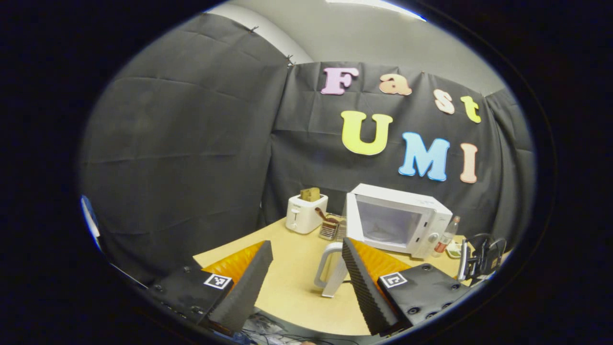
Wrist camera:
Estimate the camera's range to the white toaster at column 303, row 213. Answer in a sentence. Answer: It's about 0.663 m away.
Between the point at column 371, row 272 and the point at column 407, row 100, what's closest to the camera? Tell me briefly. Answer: The point at column 371, row 272, it seems.
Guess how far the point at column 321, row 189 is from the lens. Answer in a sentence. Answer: The point at column 321, row 189 sits about 1.068 m away.
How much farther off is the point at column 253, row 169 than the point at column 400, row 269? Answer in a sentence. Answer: The point at column 253, row 169 is 0.941 m farther back.
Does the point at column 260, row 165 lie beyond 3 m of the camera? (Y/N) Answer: N.
